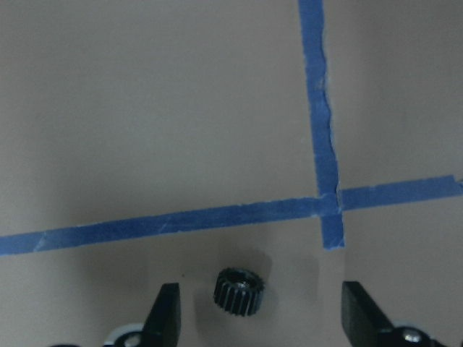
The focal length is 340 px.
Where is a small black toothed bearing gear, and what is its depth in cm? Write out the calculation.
Position in the image: (239, 292)
Edge pixels: (216, 286), (262, 296)
Apparent size = √((262 - 216)² + (296 - 286)²) = 47 px
Actual size ≈ 2.2 cm
Distance from the camera = focal length · actual size / apparent size = 340 · 2.2 / 47 = 15.9 cm
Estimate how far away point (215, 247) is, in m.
0.160
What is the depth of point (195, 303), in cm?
16.6
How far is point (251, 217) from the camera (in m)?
0.157
